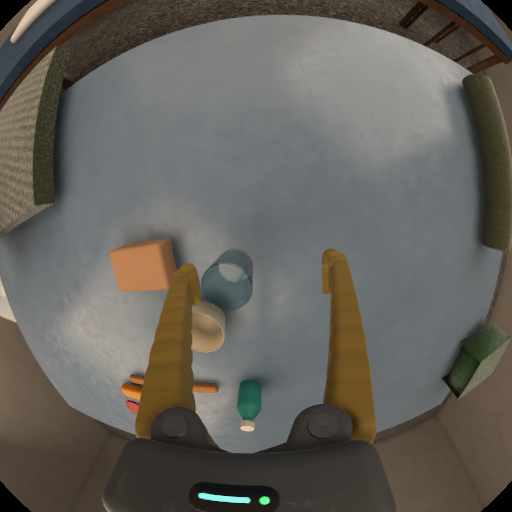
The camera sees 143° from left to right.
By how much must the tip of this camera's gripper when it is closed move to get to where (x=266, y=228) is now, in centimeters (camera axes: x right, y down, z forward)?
(1.5, -6.9, 13.8)

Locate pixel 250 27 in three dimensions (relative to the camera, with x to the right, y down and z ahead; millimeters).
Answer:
(-12, -504, 248)

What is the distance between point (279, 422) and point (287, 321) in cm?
44.4

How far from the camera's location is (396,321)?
41.8 centimetres

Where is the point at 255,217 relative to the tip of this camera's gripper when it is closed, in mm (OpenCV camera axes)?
(-5, -88, 133)

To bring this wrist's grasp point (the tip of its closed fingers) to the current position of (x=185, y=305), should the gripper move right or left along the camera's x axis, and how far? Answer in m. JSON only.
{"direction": "left", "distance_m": 0.058}

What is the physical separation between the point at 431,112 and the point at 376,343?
60.6 centimetres

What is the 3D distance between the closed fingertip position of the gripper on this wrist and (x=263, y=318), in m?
0.219

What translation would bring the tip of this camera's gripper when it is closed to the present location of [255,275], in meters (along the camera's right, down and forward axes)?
(-0.005, 0.019, 0.162)

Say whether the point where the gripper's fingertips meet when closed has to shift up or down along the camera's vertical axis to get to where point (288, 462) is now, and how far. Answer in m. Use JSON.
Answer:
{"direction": "down", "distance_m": 0.027}

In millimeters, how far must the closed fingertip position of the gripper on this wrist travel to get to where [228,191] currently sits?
190

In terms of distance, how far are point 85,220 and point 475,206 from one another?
1.038 metres

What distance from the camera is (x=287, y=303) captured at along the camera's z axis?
16.11 inches

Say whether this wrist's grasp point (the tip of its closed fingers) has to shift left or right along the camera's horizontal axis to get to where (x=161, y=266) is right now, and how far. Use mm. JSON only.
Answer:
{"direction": "left", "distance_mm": 173}

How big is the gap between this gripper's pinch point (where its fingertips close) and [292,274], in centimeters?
17.3

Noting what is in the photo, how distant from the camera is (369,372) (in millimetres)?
62

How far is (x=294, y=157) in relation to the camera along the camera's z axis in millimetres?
335

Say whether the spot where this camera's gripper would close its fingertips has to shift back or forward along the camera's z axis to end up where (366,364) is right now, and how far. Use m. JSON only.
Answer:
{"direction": "back", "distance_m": 0.167}

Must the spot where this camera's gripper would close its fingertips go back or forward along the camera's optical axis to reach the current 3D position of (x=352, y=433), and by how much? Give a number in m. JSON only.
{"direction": "back", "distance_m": 0.191}

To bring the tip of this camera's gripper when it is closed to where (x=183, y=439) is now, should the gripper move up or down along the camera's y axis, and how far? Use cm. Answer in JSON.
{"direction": "down", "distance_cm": 3.6}
